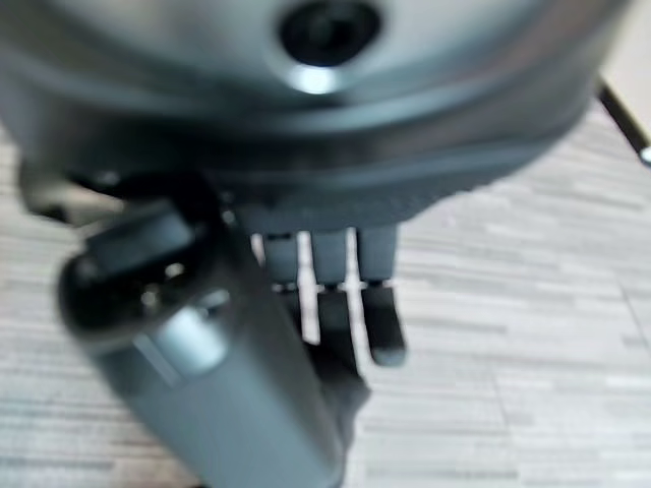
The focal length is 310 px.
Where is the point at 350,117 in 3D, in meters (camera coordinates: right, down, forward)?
(0.004, -0.021, 0.047)

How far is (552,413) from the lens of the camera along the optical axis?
2.116ft

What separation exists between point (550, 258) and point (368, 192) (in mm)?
944

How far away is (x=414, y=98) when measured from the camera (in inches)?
1.81

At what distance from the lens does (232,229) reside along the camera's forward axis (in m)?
0.067

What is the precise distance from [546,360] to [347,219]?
0.818m

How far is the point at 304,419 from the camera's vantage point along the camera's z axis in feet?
0.251

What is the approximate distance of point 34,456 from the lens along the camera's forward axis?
446 mm

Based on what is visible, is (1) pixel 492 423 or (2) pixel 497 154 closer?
(2) pixel 497 154

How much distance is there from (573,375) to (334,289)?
800 millimetres

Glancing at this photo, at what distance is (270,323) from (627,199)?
52.54 inches

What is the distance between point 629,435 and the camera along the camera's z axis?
2.184 ft

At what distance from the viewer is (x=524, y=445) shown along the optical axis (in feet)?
2.005

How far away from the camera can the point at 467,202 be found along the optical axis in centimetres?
81.0

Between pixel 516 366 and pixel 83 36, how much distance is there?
32.38 inches

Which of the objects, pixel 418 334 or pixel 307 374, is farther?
pixel 418 334

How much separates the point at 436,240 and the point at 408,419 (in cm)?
39.9

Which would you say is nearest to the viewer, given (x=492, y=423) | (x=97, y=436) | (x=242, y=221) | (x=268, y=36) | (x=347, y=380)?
(x=268, y=36)

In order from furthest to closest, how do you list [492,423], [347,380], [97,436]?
[492,423]
[97,436]
[347,380]

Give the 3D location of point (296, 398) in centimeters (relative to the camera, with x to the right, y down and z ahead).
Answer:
(-0.7, 3.5, 7.4)

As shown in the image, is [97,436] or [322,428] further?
[97,436]

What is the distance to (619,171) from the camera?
3.306 ft

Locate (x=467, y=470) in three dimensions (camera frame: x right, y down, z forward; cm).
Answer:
(27.2, 41.3, 58.6)
